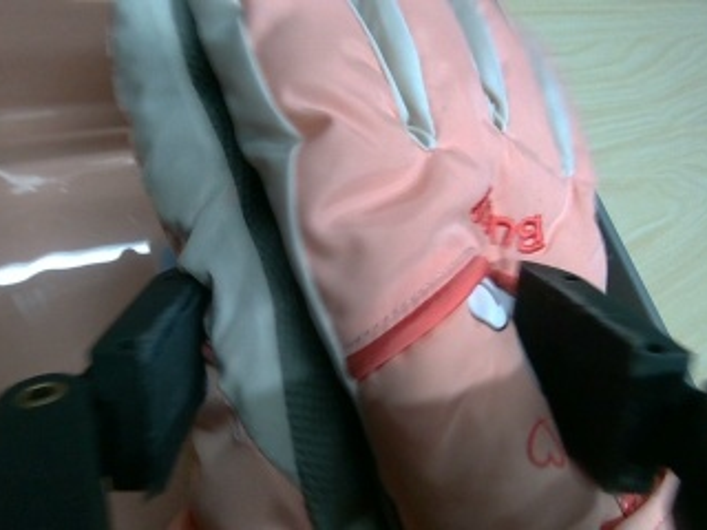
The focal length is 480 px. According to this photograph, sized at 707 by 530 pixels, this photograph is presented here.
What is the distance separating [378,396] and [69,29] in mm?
151

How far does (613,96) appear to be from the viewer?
1.212 feet

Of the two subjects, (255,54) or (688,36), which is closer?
(255,54)

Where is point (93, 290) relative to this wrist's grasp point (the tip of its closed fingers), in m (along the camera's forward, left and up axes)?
(0.050, 0.094, -0.001)

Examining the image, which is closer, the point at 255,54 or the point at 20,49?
the point at 255,54

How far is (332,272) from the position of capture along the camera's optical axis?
0.071 metres

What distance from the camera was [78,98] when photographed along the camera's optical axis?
170 millimetres

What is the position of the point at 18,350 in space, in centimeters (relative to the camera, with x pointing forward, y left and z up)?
(14.8, 10.9, -2.8)

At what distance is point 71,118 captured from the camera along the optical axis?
173mm

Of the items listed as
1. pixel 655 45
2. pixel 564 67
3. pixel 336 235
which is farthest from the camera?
pixel 655 45

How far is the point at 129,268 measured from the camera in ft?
0.562

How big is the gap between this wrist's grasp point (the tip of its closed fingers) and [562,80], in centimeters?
30.4

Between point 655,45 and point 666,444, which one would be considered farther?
point 655,45

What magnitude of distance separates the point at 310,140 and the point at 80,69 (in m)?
0.133

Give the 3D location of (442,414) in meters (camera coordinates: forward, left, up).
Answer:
(0.070, -0.013, -0.021)

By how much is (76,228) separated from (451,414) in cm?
15.4

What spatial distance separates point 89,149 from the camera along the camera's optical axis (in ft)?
0.579

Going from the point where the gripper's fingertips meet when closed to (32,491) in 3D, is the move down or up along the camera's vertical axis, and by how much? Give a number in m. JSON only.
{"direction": "down", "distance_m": 0.016}

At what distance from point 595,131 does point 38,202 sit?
339 mm

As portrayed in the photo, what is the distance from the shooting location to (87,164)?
0.175 meters

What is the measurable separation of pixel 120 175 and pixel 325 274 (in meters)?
0.143

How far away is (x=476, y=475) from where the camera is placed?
69 millimetres

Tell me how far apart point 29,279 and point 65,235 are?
0.064ft

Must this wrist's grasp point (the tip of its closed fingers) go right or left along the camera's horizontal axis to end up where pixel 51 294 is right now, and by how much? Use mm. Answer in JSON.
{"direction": "left", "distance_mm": 105}

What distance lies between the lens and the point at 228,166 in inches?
3.12

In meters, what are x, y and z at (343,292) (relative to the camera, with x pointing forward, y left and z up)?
(0.071, 0.002, -0.004)

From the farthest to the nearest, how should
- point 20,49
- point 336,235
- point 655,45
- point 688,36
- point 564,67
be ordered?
point 688,36 → point 655,45 → point 564,67 → point 20,49 → point 336,235
